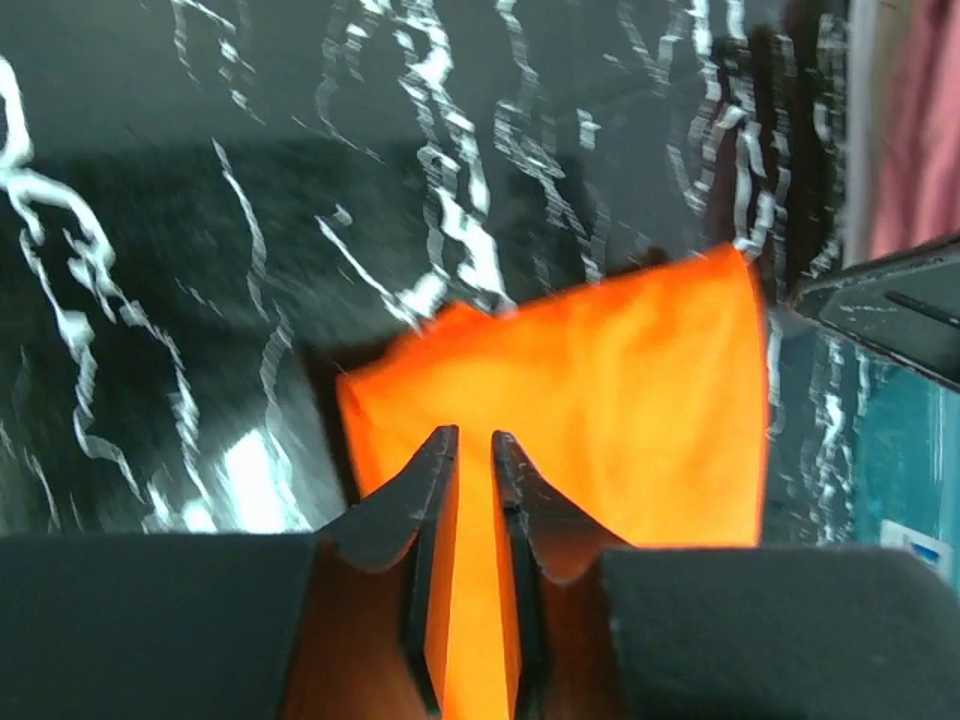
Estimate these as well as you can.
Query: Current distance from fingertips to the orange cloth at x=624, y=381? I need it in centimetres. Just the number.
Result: 12.7
